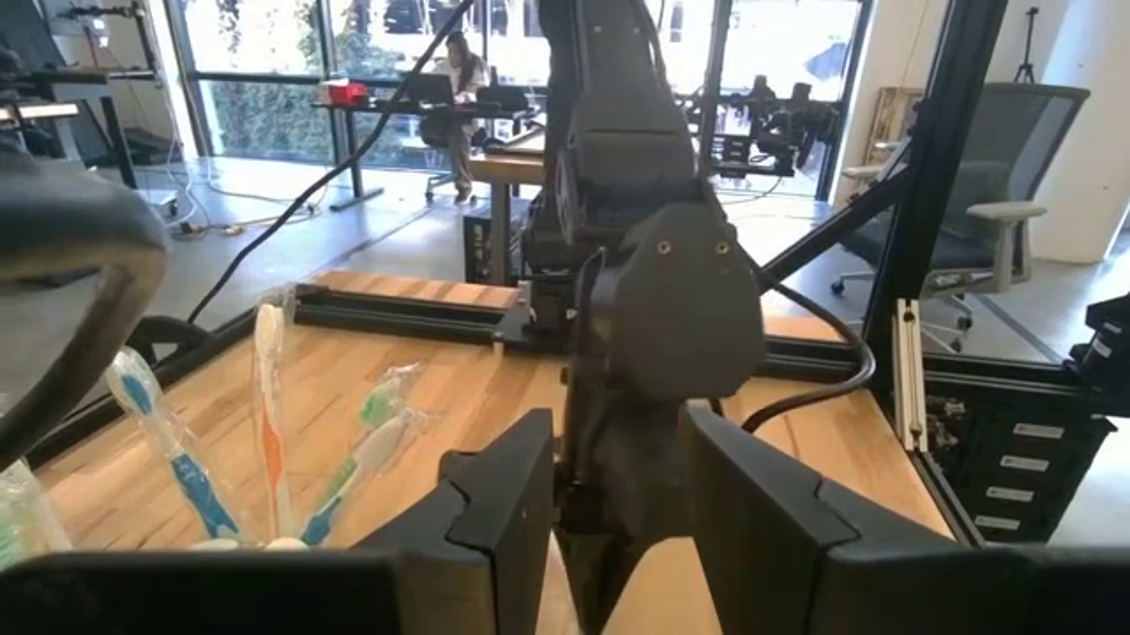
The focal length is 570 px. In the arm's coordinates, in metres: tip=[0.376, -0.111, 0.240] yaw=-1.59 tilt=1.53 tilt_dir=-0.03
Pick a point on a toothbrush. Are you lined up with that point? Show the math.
Toothbrush: pixel (131, 380)
Spot straight below the gripper: below the picture
Offset right in the picture ≈ -0.193 m
Offset up in the picture ≈ 0.119 m
Picture right, in the arm's axes = (cos(yaw), sin(yaw)) = (cos(-1.59), sin(-1.59)) = (-0.019, -1.000)
Picture up, in the arm's axes = (-sin(yaw), cos(yaw)) = (1.000, -0.019)
Move = offset right × picture right + offset up × picture up = -0.193 × (-0.019, -1.000) + 0.119 × (1.000, -0.019) = (0.123, 0.191) m
Target = tip + move = (0.376, -0.111) + (0.123, 0.191) = (0.499, 0.080) m
Distance to move = √(0.123² + 0.191²) = 0.227 m
Lined up (within 0.02 m)? 0.227 ≥ 0.02, so no
